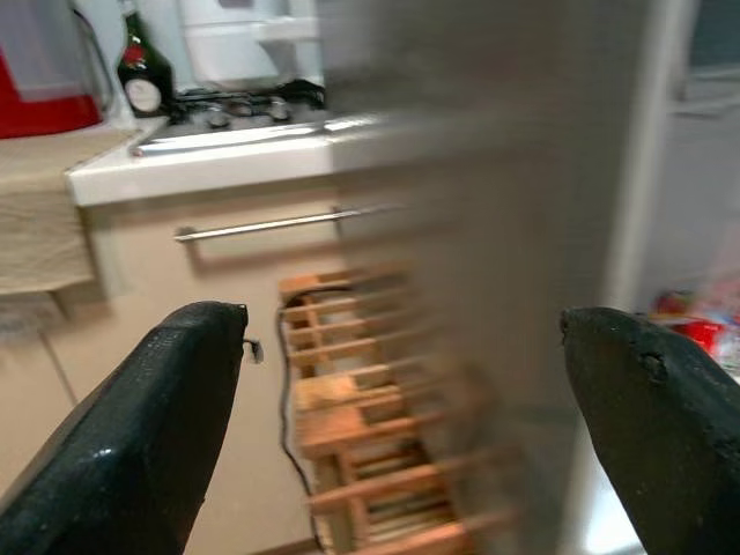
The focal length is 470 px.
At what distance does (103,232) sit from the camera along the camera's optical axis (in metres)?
0.544

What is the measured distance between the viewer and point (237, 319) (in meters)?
0.095

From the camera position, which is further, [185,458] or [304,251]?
[304,251]

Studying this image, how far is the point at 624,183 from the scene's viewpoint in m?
0.124

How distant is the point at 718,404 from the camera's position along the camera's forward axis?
2.46 inches

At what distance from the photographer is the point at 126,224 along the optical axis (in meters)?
0.548

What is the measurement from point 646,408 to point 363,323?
45.1 cm

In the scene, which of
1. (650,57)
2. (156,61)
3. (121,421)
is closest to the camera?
(121,421)

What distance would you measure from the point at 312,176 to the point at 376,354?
0.764 feet

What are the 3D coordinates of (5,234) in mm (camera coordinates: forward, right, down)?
(501, -396, -41)

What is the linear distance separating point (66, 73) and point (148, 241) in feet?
1.517

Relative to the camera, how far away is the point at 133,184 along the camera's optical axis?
525 mm

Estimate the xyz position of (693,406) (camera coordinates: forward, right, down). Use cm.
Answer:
(6.3, 4.4, 1.8)

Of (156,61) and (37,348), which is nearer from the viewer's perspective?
(37,348)

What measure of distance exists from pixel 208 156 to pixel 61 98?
46.3cm

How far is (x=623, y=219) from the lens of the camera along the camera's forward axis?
129 mm

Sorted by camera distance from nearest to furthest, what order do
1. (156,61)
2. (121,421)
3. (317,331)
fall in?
(121,421), (317,331), (156,61)

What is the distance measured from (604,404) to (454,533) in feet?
0.859

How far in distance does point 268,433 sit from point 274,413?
0.130ft

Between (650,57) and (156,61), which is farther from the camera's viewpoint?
(156,61)

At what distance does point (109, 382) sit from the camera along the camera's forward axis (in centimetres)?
6.6

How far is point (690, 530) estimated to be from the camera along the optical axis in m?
0.065

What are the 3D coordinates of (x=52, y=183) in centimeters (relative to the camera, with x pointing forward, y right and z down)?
(49.5, -34.1, -9.6)
